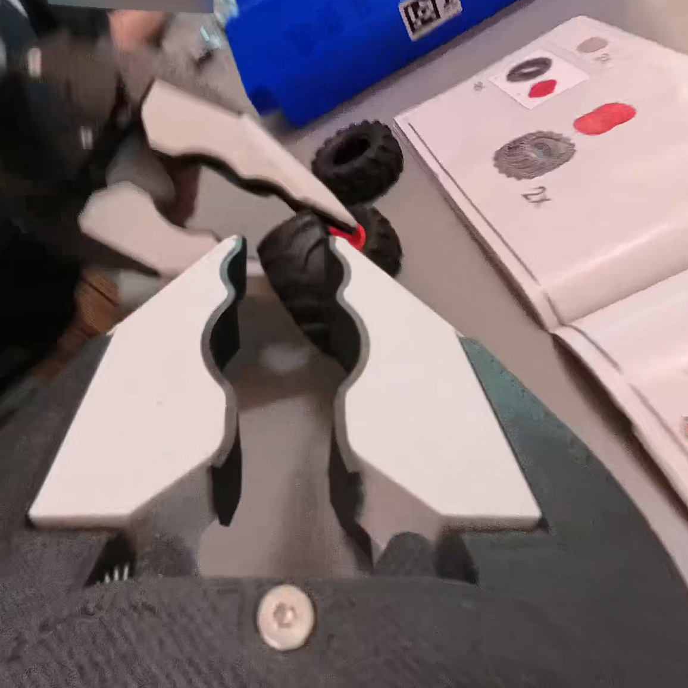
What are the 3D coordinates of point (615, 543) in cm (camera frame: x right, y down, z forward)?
(3.3, 2.4, 6.9)

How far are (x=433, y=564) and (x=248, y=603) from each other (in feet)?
0.075

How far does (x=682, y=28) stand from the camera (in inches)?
9.97

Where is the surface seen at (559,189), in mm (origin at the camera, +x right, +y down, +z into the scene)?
(94, -72, 222)

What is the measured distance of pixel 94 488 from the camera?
65mm

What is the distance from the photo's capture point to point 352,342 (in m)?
0.102

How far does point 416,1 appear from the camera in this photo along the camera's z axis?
1.059 ft

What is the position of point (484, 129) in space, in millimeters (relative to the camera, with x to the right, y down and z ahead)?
(77, -126, 273)

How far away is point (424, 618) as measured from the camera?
0.055 m

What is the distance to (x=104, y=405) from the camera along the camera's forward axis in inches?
2.98

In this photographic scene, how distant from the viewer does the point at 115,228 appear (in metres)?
0.181

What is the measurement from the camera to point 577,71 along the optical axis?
0.266 meters

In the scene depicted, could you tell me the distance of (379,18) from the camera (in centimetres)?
32.6

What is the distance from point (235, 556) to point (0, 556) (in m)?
0.158
